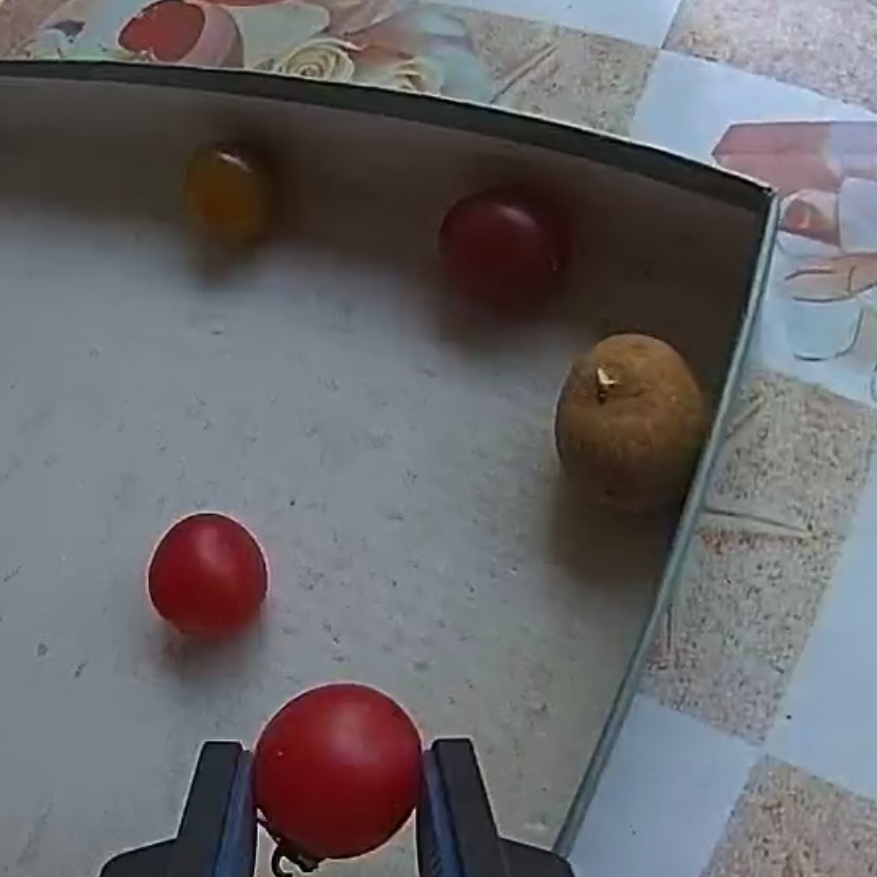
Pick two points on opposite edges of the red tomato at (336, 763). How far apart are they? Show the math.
Actual size ≈ 2.2 cm
Edge pixels: (319, 685), (357, 857)
Size in pixels = sqrt((357 - 319)^2 + (857 - 685)^2) = 176 px
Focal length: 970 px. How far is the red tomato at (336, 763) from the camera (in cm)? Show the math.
Depth = focal length * actual size / size in pixels = 970 * 2.2 / 176 = 12.1 cm
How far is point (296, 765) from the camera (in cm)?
11.6
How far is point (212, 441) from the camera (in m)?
0.193
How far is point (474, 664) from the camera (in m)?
0.166
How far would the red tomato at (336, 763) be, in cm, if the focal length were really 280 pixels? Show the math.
Depth = focal length * actual size / size in pixels = 280 * 2.2 / 176 = 3.5 cm
